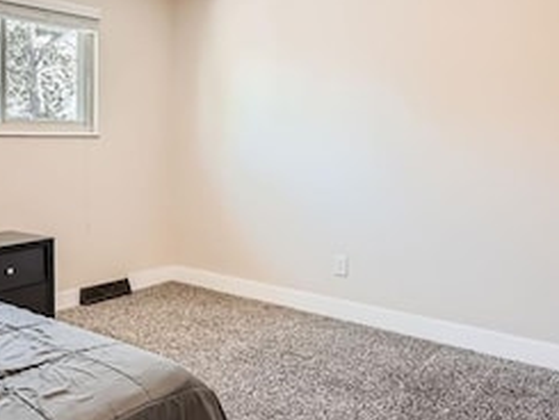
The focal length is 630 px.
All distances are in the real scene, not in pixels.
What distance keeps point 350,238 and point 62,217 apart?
6.26 ft

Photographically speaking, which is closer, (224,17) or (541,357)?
(541,357)

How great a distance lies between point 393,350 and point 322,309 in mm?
708

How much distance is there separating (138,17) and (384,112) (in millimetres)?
1957

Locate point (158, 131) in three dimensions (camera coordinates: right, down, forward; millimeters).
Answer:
(-981, -630, 4916)

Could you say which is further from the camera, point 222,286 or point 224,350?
point 222,286

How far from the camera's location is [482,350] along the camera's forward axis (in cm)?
389

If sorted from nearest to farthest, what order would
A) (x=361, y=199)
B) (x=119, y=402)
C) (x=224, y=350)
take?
(x=119, y=402) → (x=224, y=350) → (x=361, y=199)

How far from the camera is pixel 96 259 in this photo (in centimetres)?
443

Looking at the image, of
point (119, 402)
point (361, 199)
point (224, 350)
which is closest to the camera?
point (119, 402)

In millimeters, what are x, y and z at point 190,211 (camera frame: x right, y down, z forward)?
(-733, 1, 5002)

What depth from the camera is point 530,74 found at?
3.63 m

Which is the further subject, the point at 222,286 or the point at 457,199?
the point at 222,286

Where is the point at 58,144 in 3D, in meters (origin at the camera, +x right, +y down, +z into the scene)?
(-1.51, -0.44, 4.07)

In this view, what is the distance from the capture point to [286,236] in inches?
179

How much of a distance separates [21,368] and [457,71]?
9.62 feet

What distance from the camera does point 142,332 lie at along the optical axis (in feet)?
12.4

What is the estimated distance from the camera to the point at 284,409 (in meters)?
2.92

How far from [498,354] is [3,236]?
284cm

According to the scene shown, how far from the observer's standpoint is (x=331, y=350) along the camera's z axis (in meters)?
3.73

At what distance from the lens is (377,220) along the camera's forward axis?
4186 mm

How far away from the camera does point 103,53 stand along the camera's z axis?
4.33 metres

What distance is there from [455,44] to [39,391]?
3.03 metres
